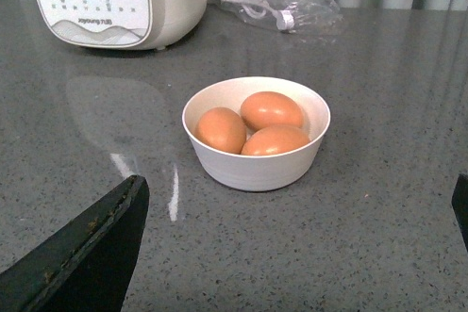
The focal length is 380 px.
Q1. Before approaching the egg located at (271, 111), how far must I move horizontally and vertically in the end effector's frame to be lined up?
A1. left by 0.002 m, down by 0.098 m

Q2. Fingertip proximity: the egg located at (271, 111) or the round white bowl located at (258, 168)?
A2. the round white bowl

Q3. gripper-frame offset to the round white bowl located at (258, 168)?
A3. left by 0.012 m, down by 0.101 m, forward by 0.128 m

